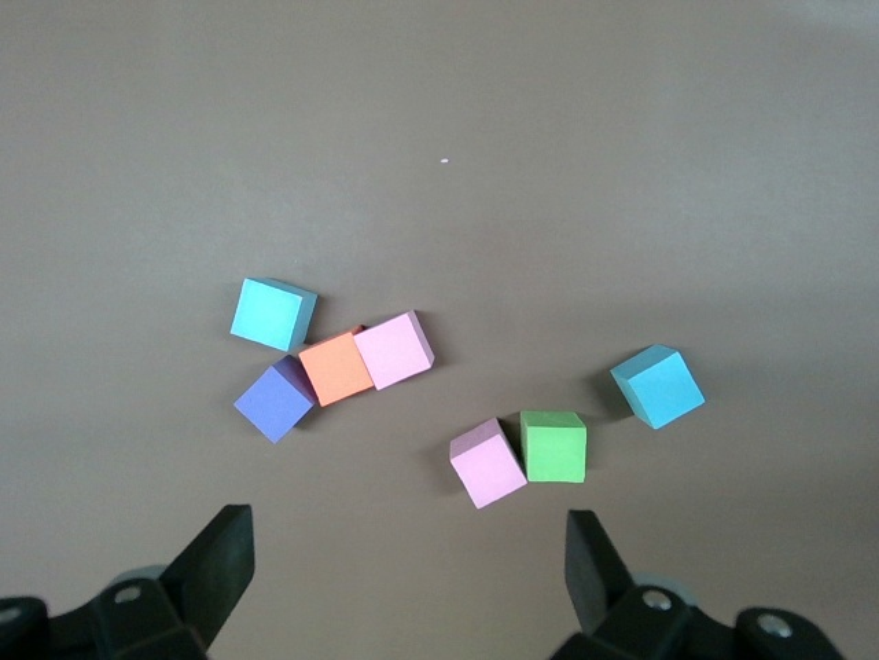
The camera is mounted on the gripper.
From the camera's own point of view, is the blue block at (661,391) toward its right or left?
right
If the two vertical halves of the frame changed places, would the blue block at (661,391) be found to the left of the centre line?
yes
